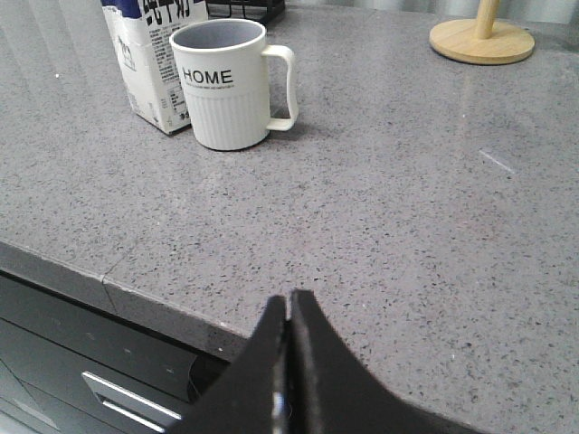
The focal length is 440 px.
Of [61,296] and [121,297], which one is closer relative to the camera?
[121,297]

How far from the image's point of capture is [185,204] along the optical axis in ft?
1.178

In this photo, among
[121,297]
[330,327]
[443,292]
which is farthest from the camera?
[121,297]

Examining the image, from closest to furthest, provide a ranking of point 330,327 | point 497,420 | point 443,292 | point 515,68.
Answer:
point 330,327 < point 497,420 < point 443,292 < point 515,68

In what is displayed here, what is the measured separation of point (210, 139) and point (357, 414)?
36.9cm

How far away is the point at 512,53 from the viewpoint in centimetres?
53.5

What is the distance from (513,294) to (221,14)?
625mm

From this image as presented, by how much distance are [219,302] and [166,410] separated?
24.5cm

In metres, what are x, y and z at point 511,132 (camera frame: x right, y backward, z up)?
(0.211, -0.421, 0.070)

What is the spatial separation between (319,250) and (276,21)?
51.4 centimetres

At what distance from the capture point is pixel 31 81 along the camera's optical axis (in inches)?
22.21

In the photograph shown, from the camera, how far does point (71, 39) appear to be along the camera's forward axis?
68.3cm

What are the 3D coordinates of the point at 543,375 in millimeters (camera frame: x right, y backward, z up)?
(134, -235, -89)

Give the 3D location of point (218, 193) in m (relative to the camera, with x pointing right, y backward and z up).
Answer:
(-0.057, -0.370, 0.011)

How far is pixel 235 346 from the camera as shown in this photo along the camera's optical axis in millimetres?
273

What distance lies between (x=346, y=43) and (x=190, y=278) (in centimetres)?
44.6

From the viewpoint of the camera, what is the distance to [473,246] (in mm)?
309

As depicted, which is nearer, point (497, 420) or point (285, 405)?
point (285, 405)

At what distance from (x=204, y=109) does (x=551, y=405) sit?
0.320 metres

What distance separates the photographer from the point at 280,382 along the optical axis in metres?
0.075

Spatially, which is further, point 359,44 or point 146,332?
point 359,44

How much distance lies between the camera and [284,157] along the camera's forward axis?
1.332ft

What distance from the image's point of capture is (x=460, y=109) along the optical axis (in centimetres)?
46.0
